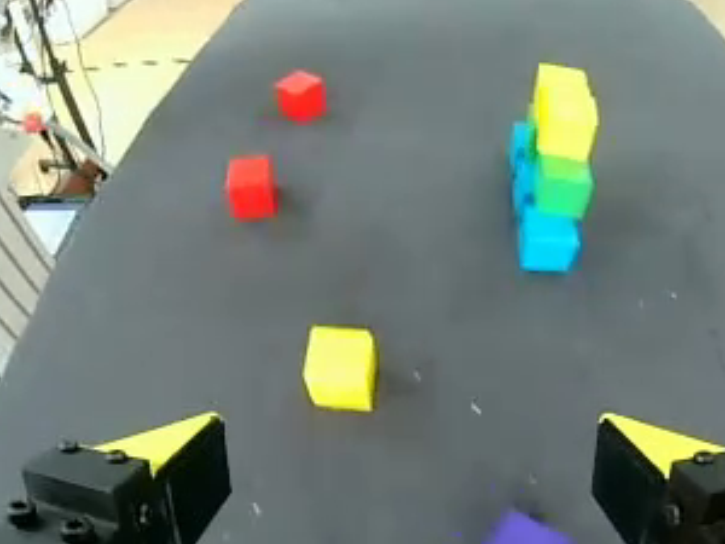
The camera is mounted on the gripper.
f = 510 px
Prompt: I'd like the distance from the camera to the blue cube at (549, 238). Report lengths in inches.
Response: 11.8

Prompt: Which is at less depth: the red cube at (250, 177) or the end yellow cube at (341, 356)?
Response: end yellow cube

